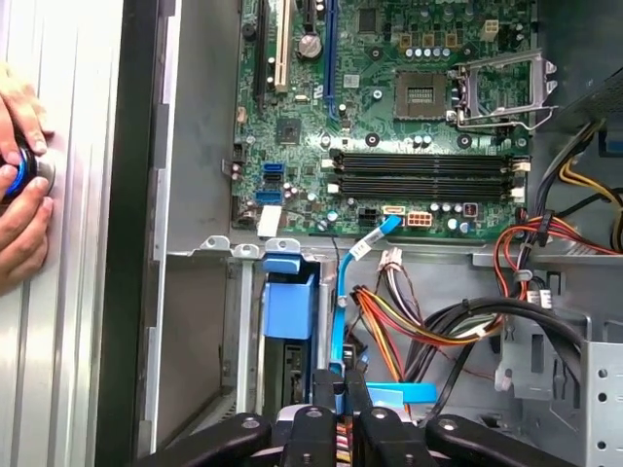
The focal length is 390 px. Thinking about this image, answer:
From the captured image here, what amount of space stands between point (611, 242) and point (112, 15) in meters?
0.495

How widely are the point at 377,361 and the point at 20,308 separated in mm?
356

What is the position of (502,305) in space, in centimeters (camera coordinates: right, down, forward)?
(12.8, 4.4, 25.5)

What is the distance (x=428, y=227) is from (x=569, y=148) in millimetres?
121

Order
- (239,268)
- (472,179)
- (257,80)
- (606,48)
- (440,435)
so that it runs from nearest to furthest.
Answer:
(440,435), (606,48), (472,179), (257,80), (239,268)

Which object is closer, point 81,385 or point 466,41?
point 466,41

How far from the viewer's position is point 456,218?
316 mm

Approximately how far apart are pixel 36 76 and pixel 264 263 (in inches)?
14.76

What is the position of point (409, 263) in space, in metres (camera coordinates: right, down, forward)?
(0.084, 0.021, 0.330)

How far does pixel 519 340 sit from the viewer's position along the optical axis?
0.874ft

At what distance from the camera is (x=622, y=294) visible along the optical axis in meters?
0.195

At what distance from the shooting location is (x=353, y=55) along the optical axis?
33.4 centimetres

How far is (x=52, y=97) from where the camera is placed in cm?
38.9

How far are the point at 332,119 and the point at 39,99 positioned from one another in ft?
1.002

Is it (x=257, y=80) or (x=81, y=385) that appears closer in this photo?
(x=257, y=80)

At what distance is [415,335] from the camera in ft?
0.850

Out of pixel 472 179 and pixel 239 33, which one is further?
pixel 239 33

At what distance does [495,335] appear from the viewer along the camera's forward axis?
320mm

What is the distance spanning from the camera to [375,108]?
13.00 inches

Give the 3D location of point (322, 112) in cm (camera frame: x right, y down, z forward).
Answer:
(1.0, -11.0, 33.6)

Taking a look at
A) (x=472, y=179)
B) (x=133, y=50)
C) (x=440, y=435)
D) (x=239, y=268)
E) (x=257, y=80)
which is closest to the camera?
(x=440, y=435)

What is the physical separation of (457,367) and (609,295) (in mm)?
144

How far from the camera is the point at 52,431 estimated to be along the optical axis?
0.376 m
